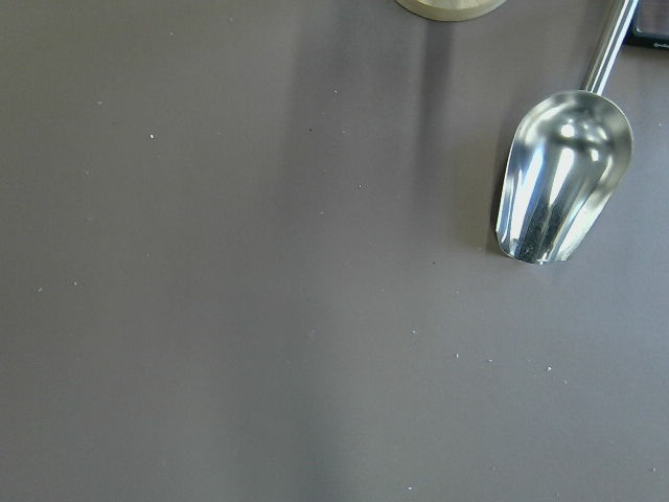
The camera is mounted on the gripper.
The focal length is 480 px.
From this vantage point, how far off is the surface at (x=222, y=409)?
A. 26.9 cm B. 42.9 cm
B
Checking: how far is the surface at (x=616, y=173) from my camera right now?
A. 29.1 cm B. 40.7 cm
B
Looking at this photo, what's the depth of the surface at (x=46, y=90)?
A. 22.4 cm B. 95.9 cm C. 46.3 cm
C
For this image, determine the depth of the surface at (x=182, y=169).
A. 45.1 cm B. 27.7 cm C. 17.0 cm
A
